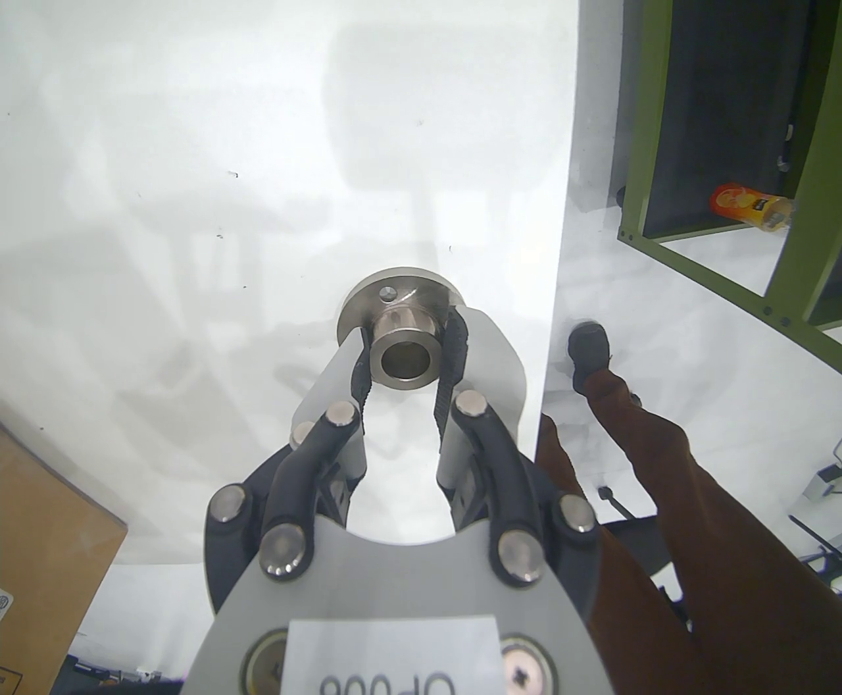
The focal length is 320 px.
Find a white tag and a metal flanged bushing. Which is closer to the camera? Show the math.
White tag: pixel (355, 655), depth ≈ 4.7 cm
Metal flanged bushing: pixel (402, 305), depth ≈ 11.9 cm
Compare the depths: 4.7 < 11.9
Answer: white tag
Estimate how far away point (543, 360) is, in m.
0.15
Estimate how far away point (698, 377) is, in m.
1.03
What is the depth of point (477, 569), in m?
0.06
